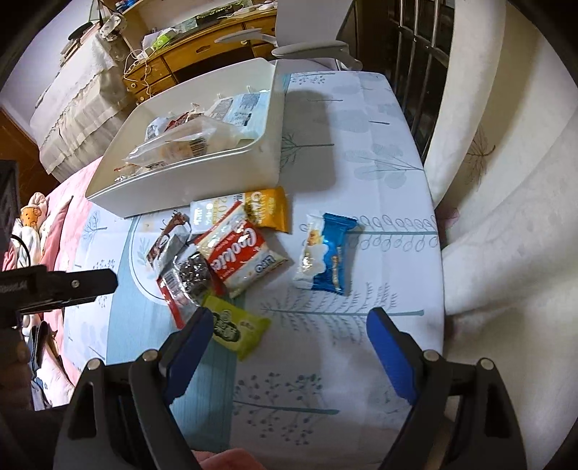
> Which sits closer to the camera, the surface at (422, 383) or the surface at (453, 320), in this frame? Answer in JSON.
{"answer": "surface at (422, 383)"}
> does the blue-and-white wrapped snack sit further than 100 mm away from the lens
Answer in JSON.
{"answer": true}
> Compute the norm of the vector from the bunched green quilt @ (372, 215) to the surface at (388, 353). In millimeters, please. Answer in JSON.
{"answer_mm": null}
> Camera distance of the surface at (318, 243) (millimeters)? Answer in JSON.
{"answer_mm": 208}
